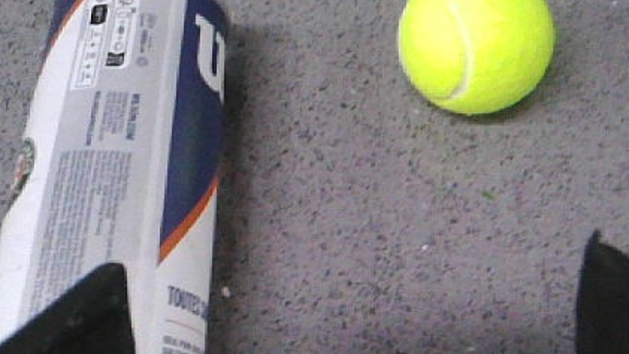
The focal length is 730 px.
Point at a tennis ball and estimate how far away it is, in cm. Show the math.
Pixel: (477, 33)
Endpoints: (398, 38), (553, 38)
Apparent size = 553 − 398 = 155 px
Physical size ≈ 6.5 cm
Distance = focal length × physical size / apparent size = 730 × 6.5 / 155 = 30.6 cm
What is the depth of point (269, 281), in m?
0.30
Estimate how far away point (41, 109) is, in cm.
27.4
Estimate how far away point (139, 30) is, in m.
0.29
